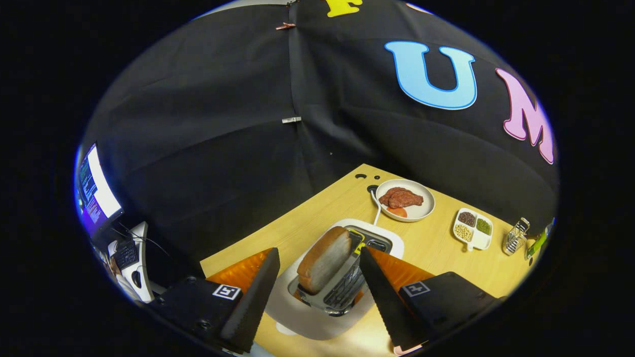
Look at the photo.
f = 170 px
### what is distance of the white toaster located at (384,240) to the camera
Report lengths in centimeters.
21.3 centimeters

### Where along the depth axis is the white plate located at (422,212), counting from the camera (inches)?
17.5 inches

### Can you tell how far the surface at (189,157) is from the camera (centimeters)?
51.9 centimeters

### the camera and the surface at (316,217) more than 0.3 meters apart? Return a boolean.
true

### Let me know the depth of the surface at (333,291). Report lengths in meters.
0.151 meters

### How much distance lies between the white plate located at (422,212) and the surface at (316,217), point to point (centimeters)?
34.5 centimeters

